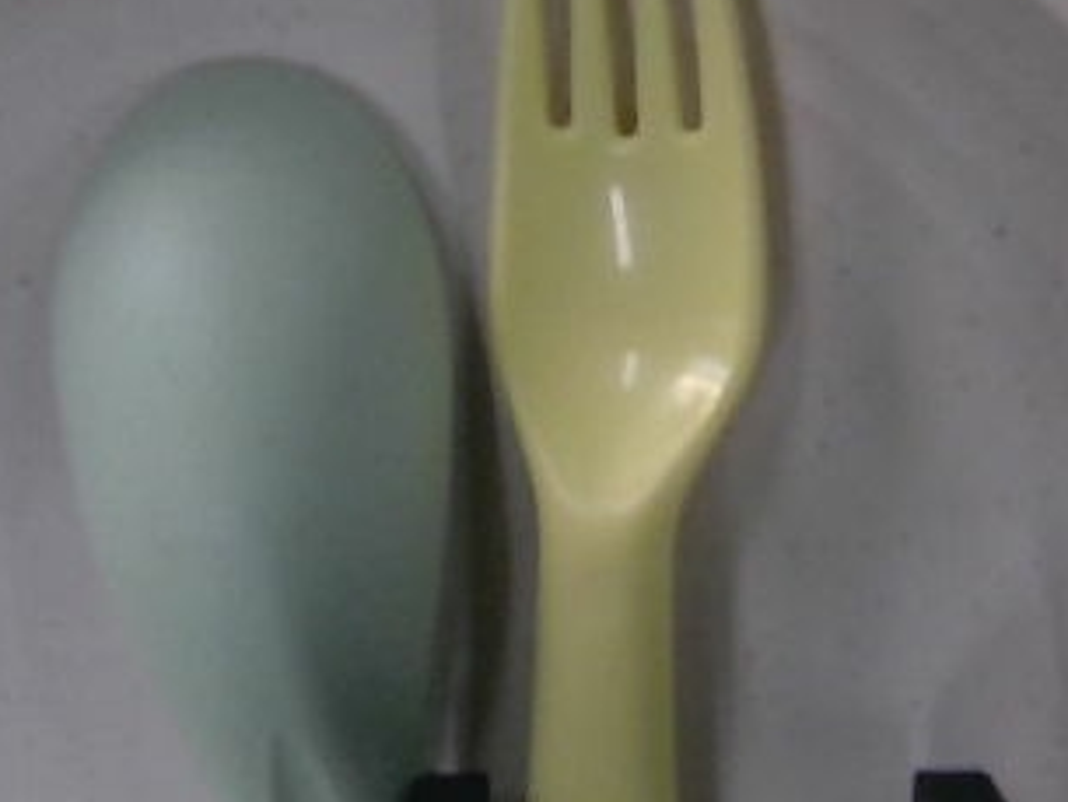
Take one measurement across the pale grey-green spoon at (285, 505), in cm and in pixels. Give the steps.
Actual size ≈ 3.4 cm
Opposite edges: (83, 517), (461, 496)
Size in the image = √((461 − 83)² + (517 − 496)²) = 379 px
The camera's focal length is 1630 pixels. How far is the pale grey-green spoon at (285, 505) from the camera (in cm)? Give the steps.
Depth = focal length × actual size / size in the image = 1630 × 3.4 / 379 = 14.6 cm
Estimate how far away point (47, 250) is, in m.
0.157
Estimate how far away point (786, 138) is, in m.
0.148
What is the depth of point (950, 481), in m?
0.153
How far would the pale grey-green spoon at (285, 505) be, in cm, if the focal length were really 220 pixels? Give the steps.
Depth = focal length × actual size / size in the image = 220 × 3.4 / 379 = 2.0 cm
